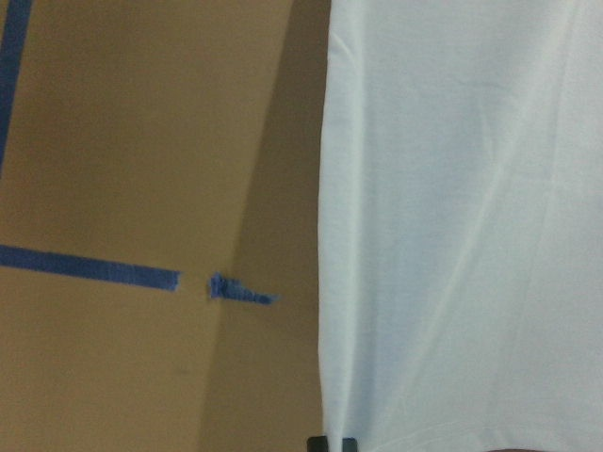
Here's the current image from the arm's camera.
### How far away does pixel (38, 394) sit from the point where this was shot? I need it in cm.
21.3 centimetres or so.

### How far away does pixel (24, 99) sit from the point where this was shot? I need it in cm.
20.6 centimetres or so.

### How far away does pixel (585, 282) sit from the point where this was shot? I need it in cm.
23.7 centimetres or so.

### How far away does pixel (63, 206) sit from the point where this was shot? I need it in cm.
21.0 centimetres or so.

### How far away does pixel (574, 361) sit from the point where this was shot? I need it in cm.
23.8 centimetres or so.

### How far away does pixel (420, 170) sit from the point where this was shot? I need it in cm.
21.4 centimetres or so.

